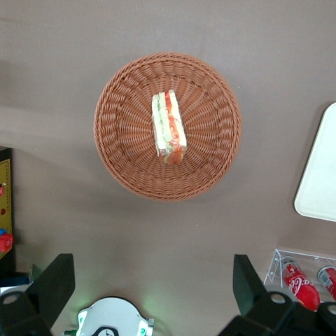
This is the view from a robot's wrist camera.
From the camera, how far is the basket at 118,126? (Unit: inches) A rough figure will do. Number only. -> 23
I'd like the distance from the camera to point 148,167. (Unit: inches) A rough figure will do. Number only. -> 24
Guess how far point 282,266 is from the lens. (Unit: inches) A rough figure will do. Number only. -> 25
